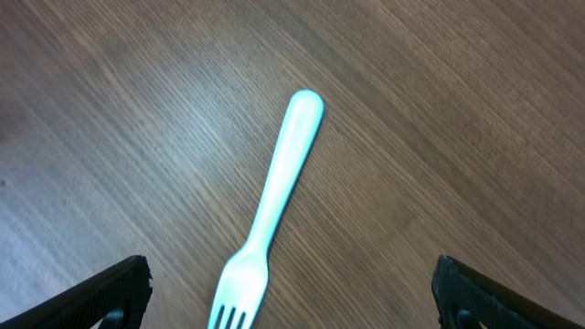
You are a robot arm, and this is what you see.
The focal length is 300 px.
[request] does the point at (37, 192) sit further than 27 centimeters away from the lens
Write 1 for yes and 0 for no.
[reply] 0
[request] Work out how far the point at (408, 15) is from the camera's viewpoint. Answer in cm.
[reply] 22.2 centimeters.
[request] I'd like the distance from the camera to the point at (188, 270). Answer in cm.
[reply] 16.8 centimeters.
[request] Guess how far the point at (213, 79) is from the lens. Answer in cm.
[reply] 19.4 centimeters.
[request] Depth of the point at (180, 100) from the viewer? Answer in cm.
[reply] 18.8 centimeters.
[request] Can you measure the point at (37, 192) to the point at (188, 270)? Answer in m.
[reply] 0.097 meters.
